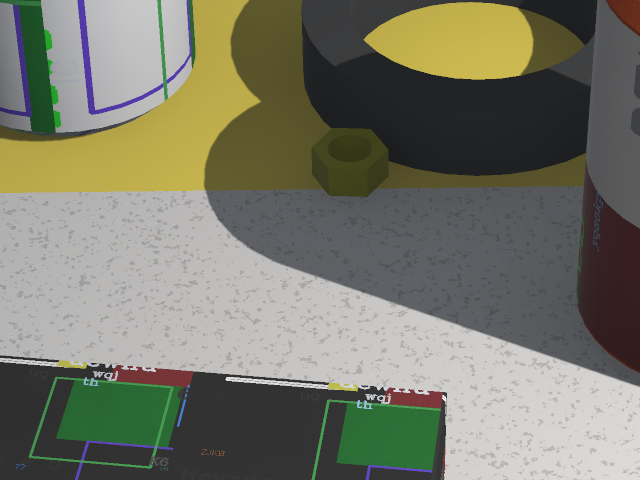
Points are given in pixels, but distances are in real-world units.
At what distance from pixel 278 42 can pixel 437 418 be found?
0.740ft

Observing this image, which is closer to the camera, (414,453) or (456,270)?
(414,453)

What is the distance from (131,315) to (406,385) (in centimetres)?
7.9

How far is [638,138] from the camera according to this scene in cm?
54.6

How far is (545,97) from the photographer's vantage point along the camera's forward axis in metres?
0.65

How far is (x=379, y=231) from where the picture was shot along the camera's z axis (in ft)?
2.10

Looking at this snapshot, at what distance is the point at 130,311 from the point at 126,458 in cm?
11.2

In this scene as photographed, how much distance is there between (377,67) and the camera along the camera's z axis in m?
0.66

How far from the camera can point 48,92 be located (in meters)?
0.66

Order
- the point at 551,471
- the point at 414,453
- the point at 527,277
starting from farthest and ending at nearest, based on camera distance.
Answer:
1. the point at 527,277
2. the point at 551,471
3. the point at 414,453

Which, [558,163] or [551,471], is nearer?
[551,471]

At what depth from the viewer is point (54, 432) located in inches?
20.32

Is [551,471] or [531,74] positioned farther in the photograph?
[531,74]

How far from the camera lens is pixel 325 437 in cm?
51.3

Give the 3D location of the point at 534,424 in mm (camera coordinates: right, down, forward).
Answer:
(55, 47, 581)

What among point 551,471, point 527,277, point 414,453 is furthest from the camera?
point 527,277

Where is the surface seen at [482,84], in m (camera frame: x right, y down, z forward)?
(0.047, -0.045, 0.654)

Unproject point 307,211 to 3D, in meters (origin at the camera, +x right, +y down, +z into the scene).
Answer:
(-0.004, -0.008, 0.649)

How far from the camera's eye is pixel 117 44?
2.152 feet

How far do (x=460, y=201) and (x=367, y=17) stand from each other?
8.8 centimetres

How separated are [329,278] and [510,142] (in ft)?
0.23

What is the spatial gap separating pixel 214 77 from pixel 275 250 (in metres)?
0.09

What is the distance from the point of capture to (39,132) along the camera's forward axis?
671 millimetres
